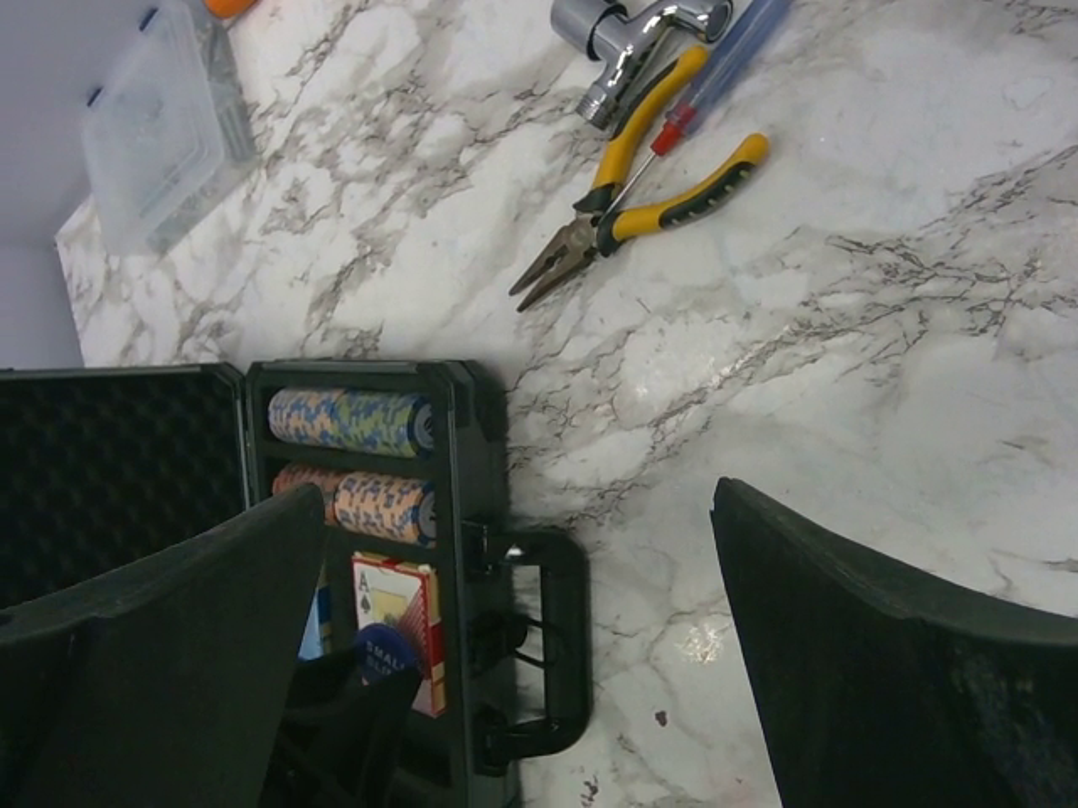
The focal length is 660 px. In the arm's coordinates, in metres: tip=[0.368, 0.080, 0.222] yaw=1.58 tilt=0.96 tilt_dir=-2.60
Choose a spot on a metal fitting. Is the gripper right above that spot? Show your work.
Metal fitting: at (617, 34)
Where the gripper would land: (788, 416)
Gap right in the picture ≈ -0.075 m
Gap up in the picture ≈ 0.186 m
Picture right, in the arm's axes = (cos(yaw), sin(yaw)) = (cos(1.58), sin(1.58)) = (-0.009, 1.000)
Picture up, in the arm's axes = (-sin(yaw), cos(yaw)) = (-1.000, -0.009)
Move = gap right × picture right + gap up × picture up = -0.075 × (-0.009, 1.000) + 0.186 × (-1.000, -0.009) = (-0.185, -0.077) m
Goal = tip + move = (0.368, 0.080) + (-0.185, -0.077) = (0.183, 0.003) m
Distance to move = √((-0.185)² + (-0.077)²) = 0.200 m
Lined up (within 0.02 m)? 0.200 ≥ 0.02, so no
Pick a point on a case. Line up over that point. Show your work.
Case: at (472, 505)
Where the gripper would land: (788, 416)
Gap right in the picture ≈ -0.166 m
Gap up in the picture ≈ -0.056 m
Picture right, in the arm's axes = (cos(yaw), sin(yaw)) = (cos(1.58), sin(1.58)) = (-0.009, 1.000)
Picture up, in the arm's axes = (-sin(yaw), cos(yaw)) = (-1.000, -0.009)
Move = gap right × picture right + gap up × picture up = -0.166 × (-0.009, 1.000) + (-0.056) × (-1.000, -0.009) = (0.057, -0.165) m
Goal = tip + move = (0.368, 0.080) + (0.057, -0.165) = (0.425, -0.085) m
Distance to move = √(0.057² + (-0.165)²) = 0.175 m
Lined up already (within 0.02 m)? 0.175 ≥ 0.02, so no
